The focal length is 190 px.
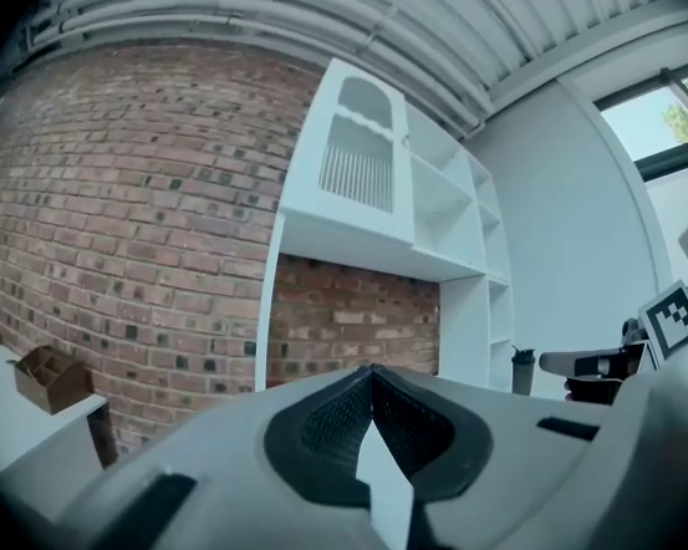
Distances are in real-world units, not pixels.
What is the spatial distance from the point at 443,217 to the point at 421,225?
11.5 cm

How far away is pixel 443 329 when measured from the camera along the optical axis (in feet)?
2.345

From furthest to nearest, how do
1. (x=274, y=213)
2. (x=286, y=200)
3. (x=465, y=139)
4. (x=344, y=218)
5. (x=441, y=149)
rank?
(x=465, y=139) > (x=441, y=149) > (x=274, y=213) > (x=344, y=218) > (x=286, y=200)

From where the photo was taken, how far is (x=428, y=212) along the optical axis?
77.9 cm

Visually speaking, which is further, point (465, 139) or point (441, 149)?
point (465, 139)

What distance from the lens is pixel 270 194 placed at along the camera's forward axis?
606 millimetres

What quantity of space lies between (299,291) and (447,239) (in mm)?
640

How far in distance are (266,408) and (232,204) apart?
2.134 feet

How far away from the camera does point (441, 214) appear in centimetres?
78.0

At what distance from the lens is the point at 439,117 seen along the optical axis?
3.479ft

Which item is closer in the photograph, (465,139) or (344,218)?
(344,218)

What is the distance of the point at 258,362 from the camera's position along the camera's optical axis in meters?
0.260

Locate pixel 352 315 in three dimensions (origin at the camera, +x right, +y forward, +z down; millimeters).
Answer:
(30, 665, 145)

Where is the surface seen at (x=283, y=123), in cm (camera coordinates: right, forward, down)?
(-27.1, 65.9, -63.4)

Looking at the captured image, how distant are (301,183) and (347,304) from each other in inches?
17.56

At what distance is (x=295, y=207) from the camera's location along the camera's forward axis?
1.003 feet

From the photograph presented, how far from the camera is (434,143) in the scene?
0.704 metres

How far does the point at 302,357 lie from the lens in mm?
573

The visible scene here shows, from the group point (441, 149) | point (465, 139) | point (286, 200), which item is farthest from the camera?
point (465, 139)

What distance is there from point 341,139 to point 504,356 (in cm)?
104.0

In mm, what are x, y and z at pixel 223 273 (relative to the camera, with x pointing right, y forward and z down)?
(-357, 516, -5)

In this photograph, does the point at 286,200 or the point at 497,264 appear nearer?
the point at 286,200

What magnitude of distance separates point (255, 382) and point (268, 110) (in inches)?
38.20
